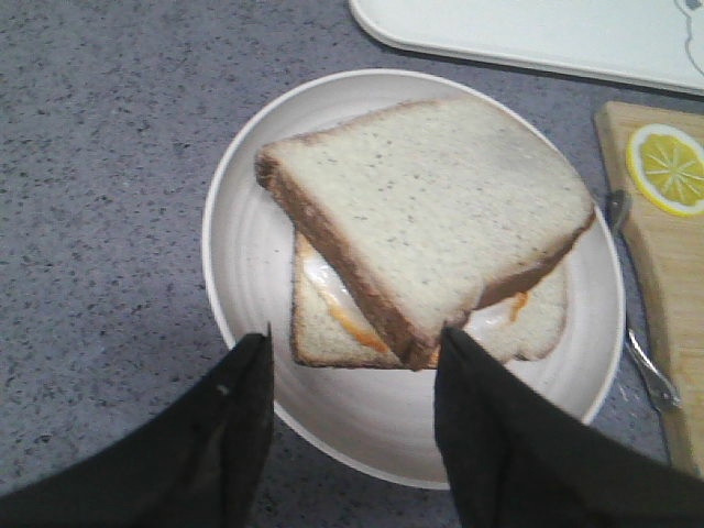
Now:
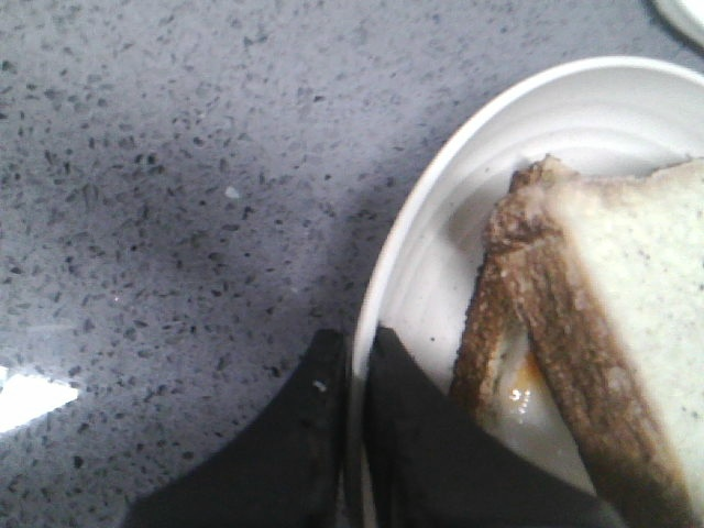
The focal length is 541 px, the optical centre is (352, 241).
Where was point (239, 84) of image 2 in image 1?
[140, 150]
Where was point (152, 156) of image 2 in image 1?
[104, 196]
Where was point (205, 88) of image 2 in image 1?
[123, 158]
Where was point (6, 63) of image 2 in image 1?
[23, 176]
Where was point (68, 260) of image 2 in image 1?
[76, 254]
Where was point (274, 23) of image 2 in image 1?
[150, 116]
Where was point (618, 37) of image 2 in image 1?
[359, 57]
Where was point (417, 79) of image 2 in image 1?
[238, 117]
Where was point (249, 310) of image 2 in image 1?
[177, 255]
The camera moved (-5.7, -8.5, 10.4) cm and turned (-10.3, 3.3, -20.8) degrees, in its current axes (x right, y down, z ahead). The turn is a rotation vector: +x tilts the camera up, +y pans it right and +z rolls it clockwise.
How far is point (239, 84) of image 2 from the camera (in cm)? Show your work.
Same point in image 1: (140, 150)
Lens distortion: small
With the camera's turn undone = (140, 150) rotated by (10.3, -3.3, 20.8) degrees = (158, -39)
Disparity in y = -39 - 84 = -123 px
Pixels from centre = -39 - 241 = -280 px
Depth = (focal length × move down - pixels from centre × move ahead) / disparity = (541 × (-8.5) - (-280) × 10.4) / (-123) = (-4598.5 - (-2912)) / (-123) = -1686.5 / (-123) = 13.7 cm
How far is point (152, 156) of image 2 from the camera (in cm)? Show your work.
Same point in image 1: (104, 196)
Lens distortion: small
With the camera's turn undone = (104, 196) rotated by (10.3, -3.3, 20.8) degrees = (106, -4)
Disparity in y = -4 - 156 = -160 px
Pixels from centre = -4 - 241 = -245 px
Depth = (focal length × move down - pixels from centre × move ahead) / disparity = (541 × (-8.5) - (-245) × 10.4) / (-160) = (-4598.5 - (-2548)) / (-160) = -2050.5 / (-160) = 12.8 cm
